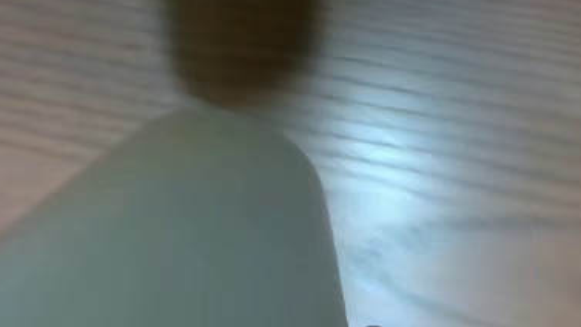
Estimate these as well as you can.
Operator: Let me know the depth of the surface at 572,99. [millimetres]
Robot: ~154 mm.
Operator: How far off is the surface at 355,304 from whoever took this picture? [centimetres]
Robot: ~22.3 cm.
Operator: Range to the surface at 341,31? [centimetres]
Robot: ~15.0 cm.
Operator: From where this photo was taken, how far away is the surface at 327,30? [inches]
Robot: ~5.9 in.
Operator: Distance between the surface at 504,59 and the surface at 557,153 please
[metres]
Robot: ~0.043 m.
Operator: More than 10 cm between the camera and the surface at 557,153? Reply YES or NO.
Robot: YES.
